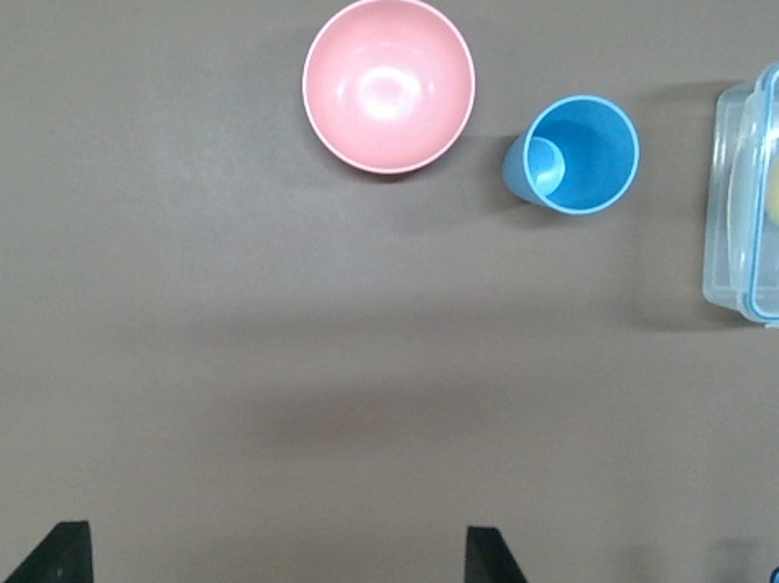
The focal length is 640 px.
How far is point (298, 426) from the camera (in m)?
0.58
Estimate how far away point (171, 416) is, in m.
0.58
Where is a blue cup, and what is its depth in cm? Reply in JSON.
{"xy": [572, 165], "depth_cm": 53.6}
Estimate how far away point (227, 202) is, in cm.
55.9
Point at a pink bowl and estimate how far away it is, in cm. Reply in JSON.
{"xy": [390, 74], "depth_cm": 53.2}
